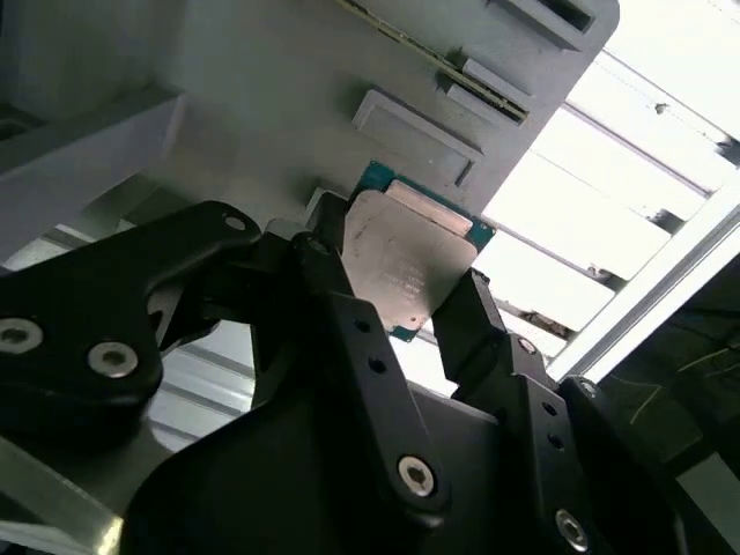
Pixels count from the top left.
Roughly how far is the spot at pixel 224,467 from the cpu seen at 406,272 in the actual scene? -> 9.8 centimeters
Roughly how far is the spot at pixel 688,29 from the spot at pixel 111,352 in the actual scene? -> 23.4 centimeters
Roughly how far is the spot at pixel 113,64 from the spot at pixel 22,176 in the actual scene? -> 10.4 centimeters
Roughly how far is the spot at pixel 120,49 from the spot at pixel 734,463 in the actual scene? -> 149.9 centimeters
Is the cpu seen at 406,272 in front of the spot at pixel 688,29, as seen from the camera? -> Yes
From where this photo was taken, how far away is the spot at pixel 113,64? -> 19.2 centimeters
